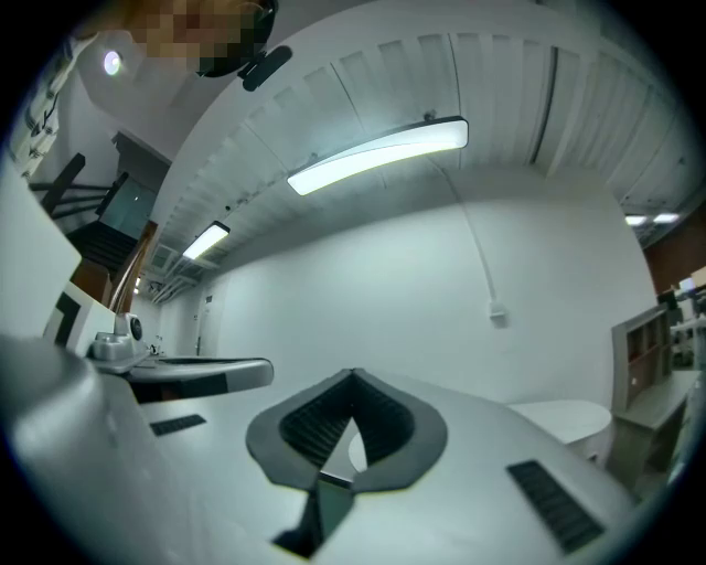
When the point at <329, 269> and the point at <388, 279> are compared by distance to the camera, the closer is the point at <388, 279>.
The camera depth at the point at <354, 361> is 1067 millimeters.
In this image, the depth of the point at <232, 191> is roughly 1321 millimeters.
From the look of it, the point at <260, 170> is 1180 millimeters from the camera.
The actual distance between the point at <380, 302> and the point at <388, 279> is close to 176 millimeters.
